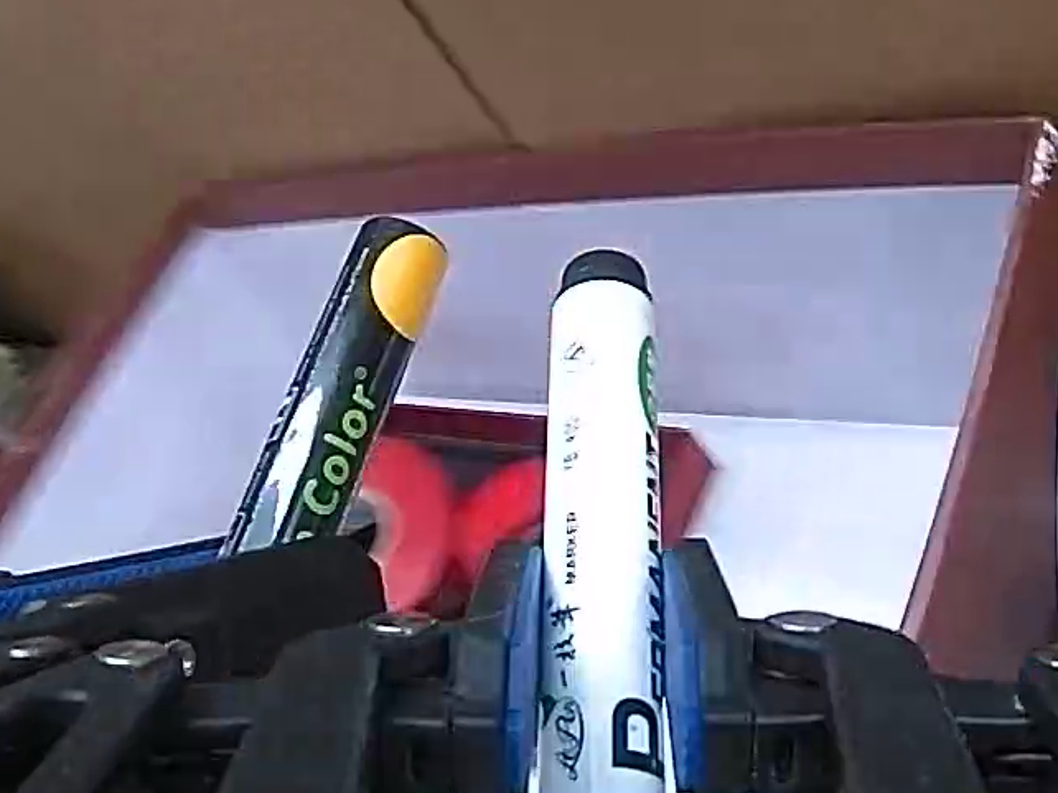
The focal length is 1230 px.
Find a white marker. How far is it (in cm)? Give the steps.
Pixel: (605, 584)
Opposite edges: (546, 580), (660, 580)
Size in pixels = 660 − 546 = 114 px
True size ≈ 1.2 cm
Distance from the camera = focal length × true size ÷ size in pixels = 1230 × 1.2 ÷ 114 = 12.9 cm
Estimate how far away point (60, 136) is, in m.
0.413
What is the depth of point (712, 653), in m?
0.104
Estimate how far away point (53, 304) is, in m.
0.560
